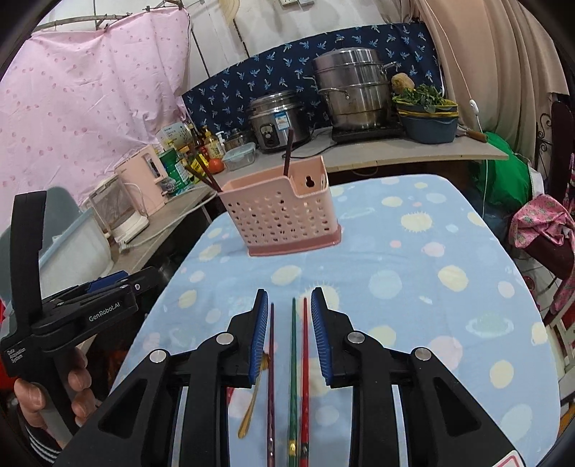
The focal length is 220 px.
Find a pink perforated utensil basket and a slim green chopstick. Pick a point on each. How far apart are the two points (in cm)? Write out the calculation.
Pink perforated utensil basket: at (280, 214), depth ≈ 36.7 cm
Slim green chopstick: at (294, 398), depth ≈ 20.2 cm
Difference across the image ≈ 21.8 cm
Depth difference = 36.7 - 20.2 = 16.5 cm
Distance = √(difference across the image² + depth difference²) = √(21.8² + 16.5²) = 27.3 cm
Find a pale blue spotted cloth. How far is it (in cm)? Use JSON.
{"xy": [418, 271], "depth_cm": 27.8}
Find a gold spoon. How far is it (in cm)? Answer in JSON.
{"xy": [244, 425], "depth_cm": 18.3}
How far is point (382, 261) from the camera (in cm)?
31.9
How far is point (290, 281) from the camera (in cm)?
34.9
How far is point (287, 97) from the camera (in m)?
0.800
